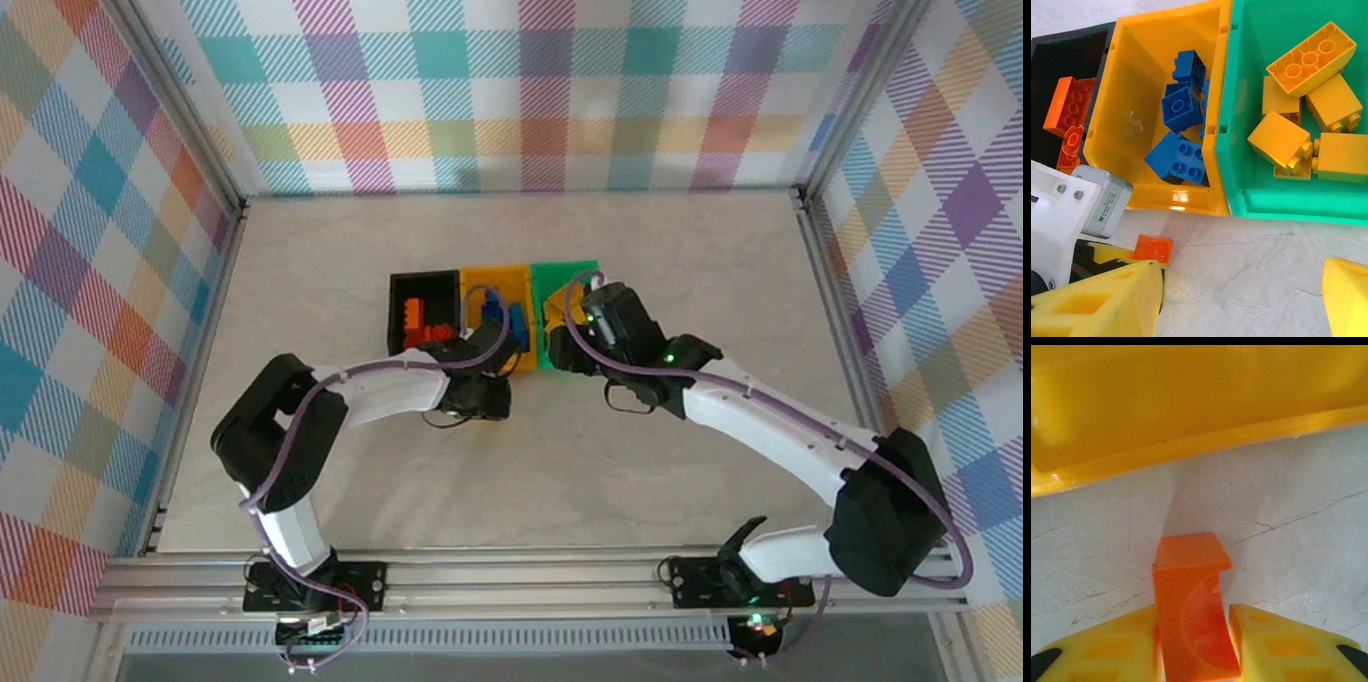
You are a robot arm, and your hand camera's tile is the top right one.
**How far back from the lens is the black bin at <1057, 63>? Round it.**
The camera is 31 centimeters from the black bin at <1057, 63>.

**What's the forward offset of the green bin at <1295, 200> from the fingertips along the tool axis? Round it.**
Still 11 centimeters.

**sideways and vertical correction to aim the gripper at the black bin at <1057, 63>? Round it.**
You'd go 21 centimeters left and 4 centimeters up.

